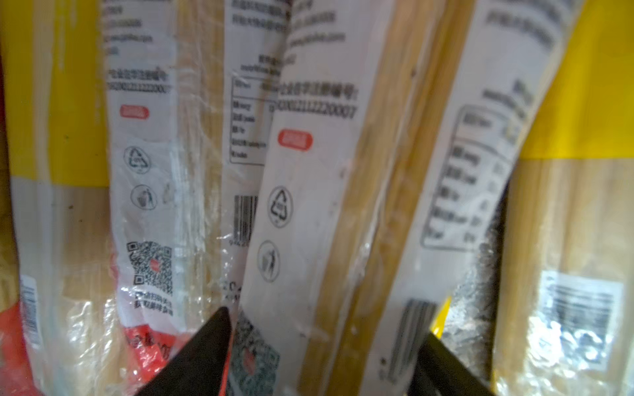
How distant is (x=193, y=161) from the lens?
0.086 m

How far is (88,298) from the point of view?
0.338 ft

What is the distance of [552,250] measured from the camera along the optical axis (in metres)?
0.094

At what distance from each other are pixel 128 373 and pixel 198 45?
0.485 feet

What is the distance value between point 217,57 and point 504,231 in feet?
0.497

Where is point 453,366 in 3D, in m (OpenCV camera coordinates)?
(0.041, 0.047, 0.063)

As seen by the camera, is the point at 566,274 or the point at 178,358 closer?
the point at 178,358

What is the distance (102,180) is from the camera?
96 mm

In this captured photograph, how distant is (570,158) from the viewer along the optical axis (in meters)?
0.088

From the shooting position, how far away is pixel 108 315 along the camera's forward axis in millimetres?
106

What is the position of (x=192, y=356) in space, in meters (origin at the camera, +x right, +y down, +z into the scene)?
(-0.036, 0.047, 0.068)

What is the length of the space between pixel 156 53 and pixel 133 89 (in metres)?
0.015

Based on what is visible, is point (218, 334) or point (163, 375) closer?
point (163, 375)

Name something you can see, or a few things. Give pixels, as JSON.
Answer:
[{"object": "red-ended package", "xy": [308, 213]}]

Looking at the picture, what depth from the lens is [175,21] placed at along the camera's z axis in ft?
0.252

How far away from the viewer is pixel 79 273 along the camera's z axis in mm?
101

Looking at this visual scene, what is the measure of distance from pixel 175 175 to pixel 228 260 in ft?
0.127
